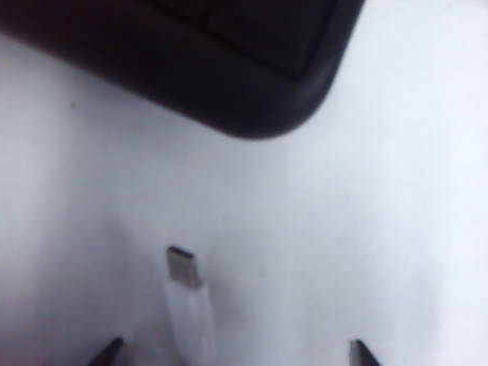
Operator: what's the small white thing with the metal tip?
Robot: it looks like a usb connector, probably the end of a cable.
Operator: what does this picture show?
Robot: a blurry close-up of a white connector with a metal tip and part of a dark, rounded-corner object on a pale surface, with dark gripper tips at the bottom edge.
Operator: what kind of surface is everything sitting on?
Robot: a plain whitish surface
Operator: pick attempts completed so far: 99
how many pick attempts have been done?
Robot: 99 pick attempts
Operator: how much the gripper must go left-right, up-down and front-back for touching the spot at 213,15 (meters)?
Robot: 0.002 meters left, 0.061 meters up and 0.012 meters forward, gripper frame.
